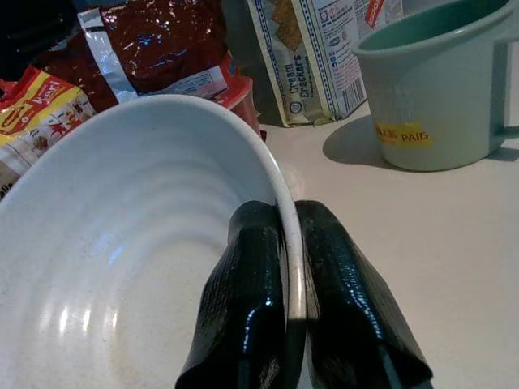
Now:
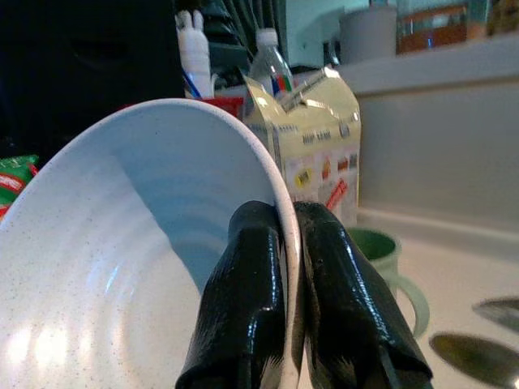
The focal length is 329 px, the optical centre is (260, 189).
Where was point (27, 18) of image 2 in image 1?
out of view
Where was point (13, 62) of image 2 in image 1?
out of view
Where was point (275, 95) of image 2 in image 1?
out of view
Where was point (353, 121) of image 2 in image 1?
out of view
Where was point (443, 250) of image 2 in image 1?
out of view
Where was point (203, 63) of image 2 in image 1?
out of view
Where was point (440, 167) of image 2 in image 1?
out of view
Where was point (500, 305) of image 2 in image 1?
out of view
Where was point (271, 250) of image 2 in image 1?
on the gripper
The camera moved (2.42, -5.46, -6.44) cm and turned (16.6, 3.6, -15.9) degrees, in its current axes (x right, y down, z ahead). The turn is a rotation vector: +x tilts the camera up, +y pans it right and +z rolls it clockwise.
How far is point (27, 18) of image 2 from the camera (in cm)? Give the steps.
Same point in image 1: out of view, so can't triangulate
Depth by eye ≈ 37.1 cm
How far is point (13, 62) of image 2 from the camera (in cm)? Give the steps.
Same point in image 1: out of view, so can't triangulate
Depth by eye ≈ 36.9 cm
